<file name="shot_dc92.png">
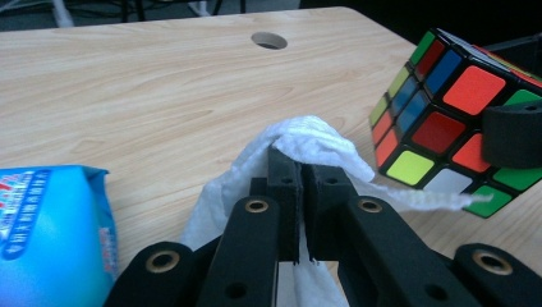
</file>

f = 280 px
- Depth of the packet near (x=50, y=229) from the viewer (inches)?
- ~3.9 in
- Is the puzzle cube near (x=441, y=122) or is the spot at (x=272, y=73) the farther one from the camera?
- the spot at (x=272, y=73)
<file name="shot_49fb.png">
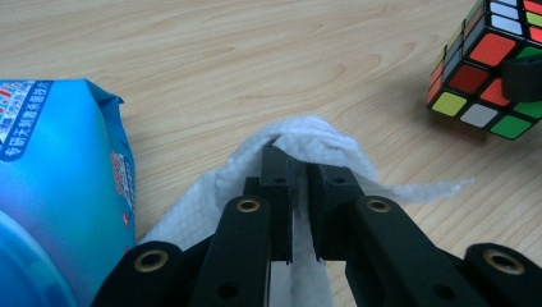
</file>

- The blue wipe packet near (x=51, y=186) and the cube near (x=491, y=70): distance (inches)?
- ~8.0 in
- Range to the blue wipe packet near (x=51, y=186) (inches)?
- ~3.3 in
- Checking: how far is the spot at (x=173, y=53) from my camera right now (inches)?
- ~8.8 in
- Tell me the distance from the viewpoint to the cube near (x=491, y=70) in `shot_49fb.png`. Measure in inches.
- ~5.8 in
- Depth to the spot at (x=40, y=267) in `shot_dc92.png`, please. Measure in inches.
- ~3.6 in
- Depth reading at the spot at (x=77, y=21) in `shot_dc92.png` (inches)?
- ~57.7 in
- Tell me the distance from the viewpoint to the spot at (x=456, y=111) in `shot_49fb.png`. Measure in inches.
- ~6.7 in
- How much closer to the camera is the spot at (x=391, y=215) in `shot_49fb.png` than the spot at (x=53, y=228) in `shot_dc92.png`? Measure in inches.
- 1.4 in
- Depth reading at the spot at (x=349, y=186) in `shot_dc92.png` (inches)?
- ~3.0 in
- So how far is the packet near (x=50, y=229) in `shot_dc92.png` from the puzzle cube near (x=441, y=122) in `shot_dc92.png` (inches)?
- ~5.9 in
